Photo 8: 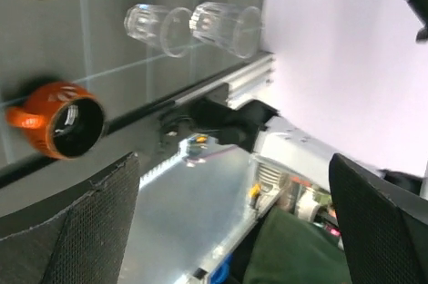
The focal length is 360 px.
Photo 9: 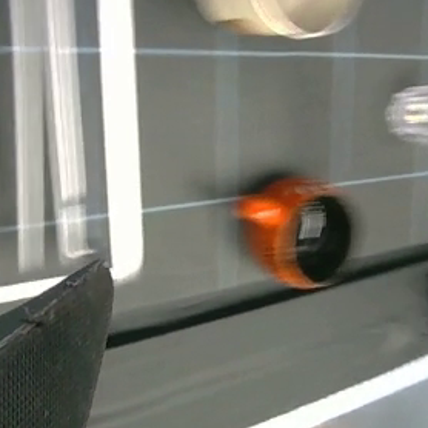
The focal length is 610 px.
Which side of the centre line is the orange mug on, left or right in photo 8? Left.
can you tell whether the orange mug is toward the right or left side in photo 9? Right.
